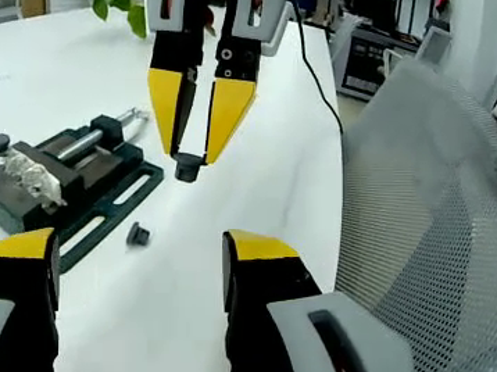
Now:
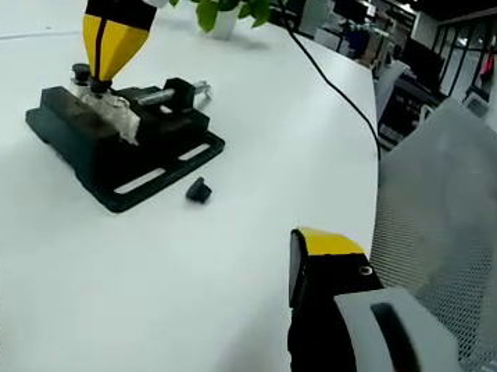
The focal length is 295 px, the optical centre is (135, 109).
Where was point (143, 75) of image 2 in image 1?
[77, 112]
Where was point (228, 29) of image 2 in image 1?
hidden
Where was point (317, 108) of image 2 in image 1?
[267, 95]
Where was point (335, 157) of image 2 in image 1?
[290, 148]
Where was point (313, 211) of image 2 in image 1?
[266, 221]
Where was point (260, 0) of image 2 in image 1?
out of view
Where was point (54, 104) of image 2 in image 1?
out of view
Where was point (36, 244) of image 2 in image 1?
out of view
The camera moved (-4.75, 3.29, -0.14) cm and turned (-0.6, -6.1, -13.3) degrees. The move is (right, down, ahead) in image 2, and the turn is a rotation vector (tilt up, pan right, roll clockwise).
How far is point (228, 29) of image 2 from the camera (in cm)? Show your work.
In image 1: hidden, so can't triangulate
Depth: about 81.1 cm
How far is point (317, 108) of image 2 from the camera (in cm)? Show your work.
In image 1: (267, 95)
Lens distortion: too large to triangulate
Depth: about 48.7 cm
